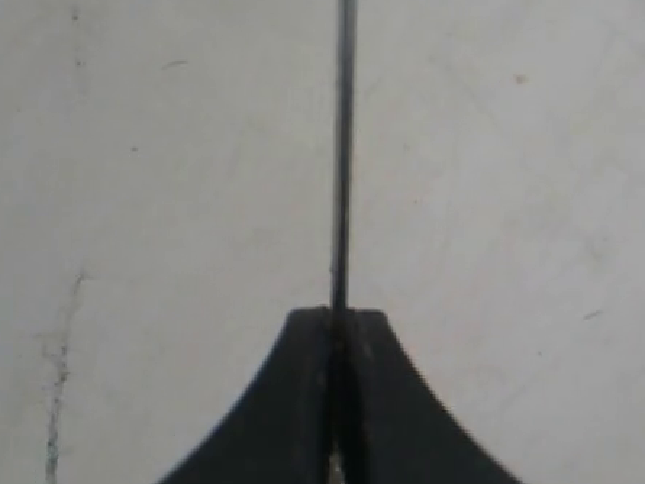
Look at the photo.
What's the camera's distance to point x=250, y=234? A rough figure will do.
0.19 m.
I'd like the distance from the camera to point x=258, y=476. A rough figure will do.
0.07 m.
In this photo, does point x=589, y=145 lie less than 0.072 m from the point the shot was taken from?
No.
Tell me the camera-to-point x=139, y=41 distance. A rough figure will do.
0.19 m.
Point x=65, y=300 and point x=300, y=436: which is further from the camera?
Point x=65, y=300.
